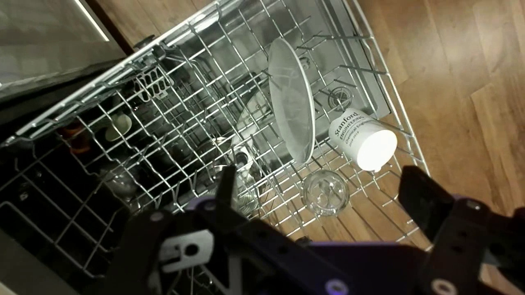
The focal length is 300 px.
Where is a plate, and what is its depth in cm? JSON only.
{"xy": [290, 90], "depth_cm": 47.1}
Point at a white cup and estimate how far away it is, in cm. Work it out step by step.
Location: (365, 140)
Endpoints: (339, 116), (388, 160)
Span in the image = sqrt((388 - 339)**2 + (160 - 116)**2) = 66 px
Physical span ~ 11.4 cm
Distance = focal length * physical span / span in the image = 300 * 11.4 / 66 = 51.8 cm
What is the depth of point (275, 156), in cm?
62.9
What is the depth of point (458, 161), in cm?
136.7
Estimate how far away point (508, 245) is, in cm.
11.1
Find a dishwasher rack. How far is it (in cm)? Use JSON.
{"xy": [148, 82], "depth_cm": 71.5}
